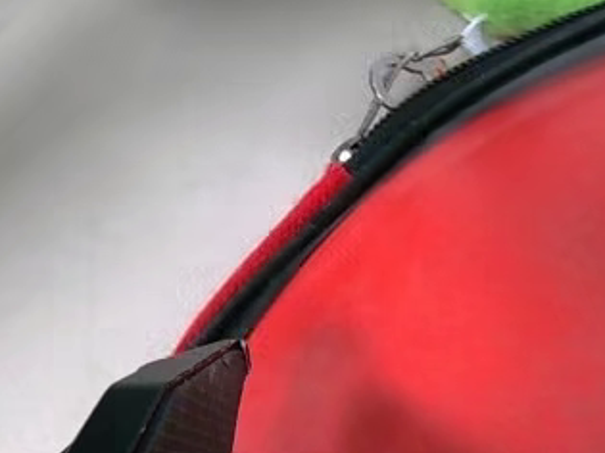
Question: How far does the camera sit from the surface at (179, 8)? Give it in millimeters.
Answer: 218

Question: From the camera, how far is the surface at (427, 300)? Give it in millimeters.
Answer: 117

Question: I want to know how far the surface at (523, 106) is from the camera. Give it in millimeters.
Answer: 133

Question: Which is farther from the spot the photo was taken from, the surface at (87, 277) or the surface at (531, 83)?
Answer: surface at (87, 277)

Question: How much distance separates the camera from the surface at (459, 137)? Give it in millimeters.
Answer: 134

